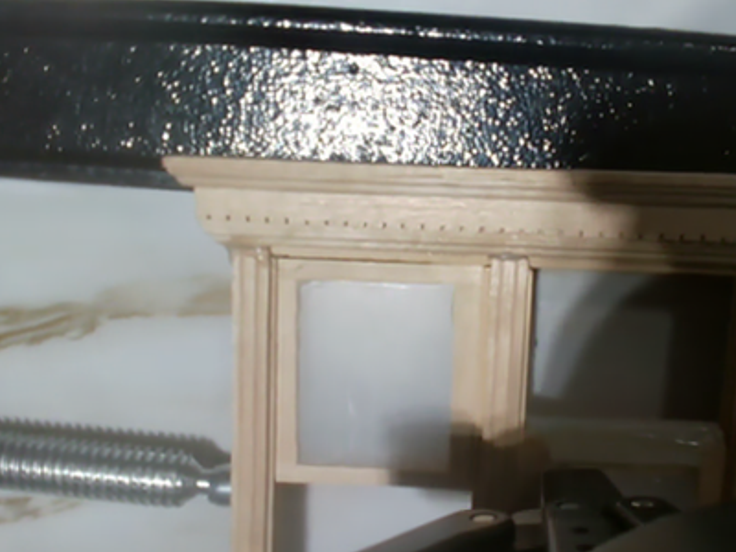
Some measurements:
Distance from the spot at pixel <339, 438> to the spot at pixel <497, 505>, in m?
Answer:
roughly 0.044 metres
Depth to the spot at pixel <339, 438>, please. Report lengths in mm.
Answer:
Maybe 216 millimetres.
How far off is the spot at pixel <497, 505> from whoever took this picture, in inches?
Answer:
That's 8.3 inches.
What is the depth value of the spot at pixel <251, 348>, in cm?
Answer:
I'd estimate 21.1 centimetres.
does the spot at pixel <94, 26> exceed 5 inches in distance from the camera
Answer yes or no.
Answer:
yes
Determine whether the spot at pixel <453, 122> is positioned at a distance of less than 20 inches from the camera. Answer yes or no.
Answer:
yes
